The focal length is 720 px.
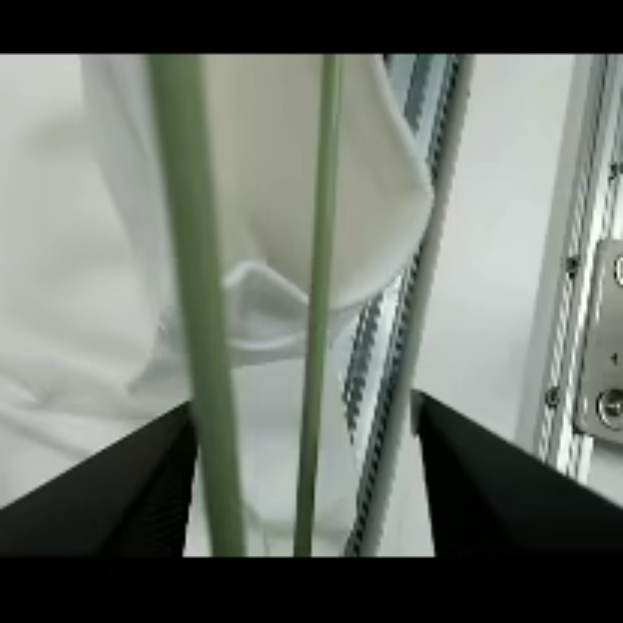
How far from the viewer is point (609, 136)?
385 mm

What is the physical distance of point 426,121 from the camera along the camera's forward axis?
0.352 meters

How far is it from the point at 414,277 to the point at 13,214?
178 millimetres

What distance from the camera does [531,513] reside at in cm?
7.6

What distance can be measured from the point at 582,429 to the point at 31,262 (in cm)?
25.1

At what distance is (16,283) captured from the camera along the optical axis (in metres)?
0.264

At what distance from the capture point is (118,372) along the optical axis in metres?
0.272

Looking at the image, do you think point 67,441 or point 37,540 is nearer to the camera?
point 37,540

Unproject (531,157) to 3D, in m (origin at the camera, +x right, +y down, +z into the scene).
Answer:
(0.113, -0.079, 0.373)

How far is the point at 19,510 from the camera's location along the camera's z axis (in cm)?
7.3

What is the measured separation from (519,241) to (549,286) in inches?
1.08

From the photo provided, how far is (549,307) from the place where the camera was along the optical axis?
363 millimetres

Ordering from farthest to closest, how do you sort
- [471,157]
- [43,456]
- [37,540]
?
1. [471,157]
2. [43,456]
3. [37,540]

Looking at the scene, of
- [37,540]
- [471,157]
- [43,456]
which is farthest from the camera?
[471,157]

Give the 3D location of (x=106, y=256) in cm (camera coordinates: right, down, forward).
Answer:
(-8.0, -2.2, 27.8)

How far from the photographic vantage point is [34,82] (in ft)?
0.903

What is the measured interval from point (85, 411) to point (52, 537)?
0.673 ft

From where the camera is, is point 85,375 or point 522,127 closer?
point 85,375

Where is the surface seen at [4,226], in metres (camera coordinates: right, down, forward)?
(-0.114, -0.032, 0.265)

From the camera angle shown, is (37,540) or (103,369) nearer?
(37,540)

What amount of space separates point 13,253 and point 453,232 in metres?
0.199

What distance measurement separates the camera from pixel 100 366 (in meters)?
0.269

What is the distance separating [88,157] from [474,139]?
0.189 metres
